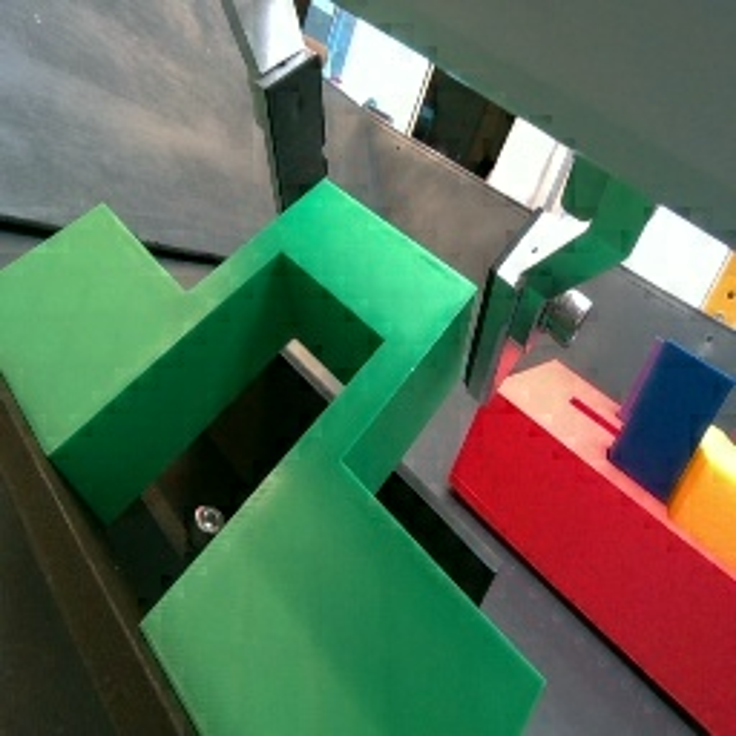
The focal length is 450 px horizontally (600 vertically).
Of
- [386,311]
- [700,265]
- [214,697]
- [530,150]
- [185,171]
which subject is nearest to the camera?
[214,697]

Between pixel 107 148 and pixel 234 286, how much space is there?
8.83 inches

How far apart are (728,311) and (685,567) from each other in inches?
15.85

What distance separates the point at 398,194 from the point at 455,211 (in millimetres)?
83

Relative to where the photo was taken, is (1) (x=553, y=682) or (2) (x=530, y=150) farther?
(2) (x=530, y=150)

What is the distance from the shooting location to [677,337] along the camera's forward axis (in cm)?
45.4

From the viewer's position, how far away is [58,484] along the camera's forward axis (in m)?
0.095

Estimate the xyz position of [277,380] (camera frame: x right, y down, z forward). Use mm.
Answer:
(-28, 3, 154)

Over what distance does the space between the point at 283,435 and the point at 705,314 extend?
0.477m

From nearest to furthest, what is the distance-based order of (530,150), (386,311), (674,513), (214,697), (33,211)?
(214,697) → (386,311) → (674,513) → (33,211) → (530,150)

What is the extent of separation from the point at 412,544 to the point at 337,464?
0.070 feet

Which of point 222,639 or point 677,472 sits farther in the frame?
point 677,472

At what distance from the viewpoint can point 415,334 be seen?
0.116m

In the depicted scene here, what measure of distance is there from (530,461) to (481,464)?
0.085 ft

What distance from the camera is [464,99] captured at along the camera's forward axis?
2843 mm

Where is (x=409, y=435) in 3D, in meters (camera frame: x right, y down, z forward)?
(0.014, 0.014, 0.125)

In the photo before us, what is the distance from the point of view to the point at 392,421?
112 mm

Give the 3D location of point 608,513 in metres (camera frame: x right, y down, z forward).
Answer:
(0.119, 0.052, 0.213)

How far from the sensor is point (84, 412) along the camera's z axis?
107 millimetres

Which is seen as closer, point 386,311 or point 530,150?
point 386,311

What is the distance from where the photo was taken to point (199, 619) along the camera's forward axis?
0.274ft

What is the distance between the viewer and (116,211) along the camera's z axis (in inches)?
11.21

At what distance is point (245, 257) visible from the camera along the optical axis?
0.438ft
